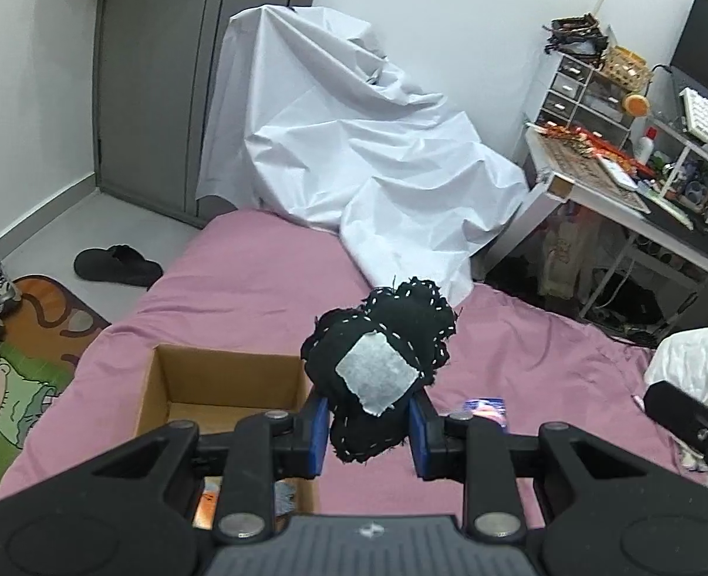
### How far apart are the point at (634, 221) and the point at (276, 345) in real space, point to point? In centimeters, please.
62.0 centimeters

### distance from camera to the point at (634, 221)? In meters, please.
0.638 meters

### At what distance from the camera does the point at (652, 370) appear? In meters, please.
0.172 meters

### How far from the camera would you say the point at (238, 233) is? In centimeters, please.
71.1 centimeters

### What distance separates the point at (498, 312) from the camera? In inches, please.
26.9 inches

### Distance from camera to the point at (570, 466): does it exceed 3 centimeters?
yes

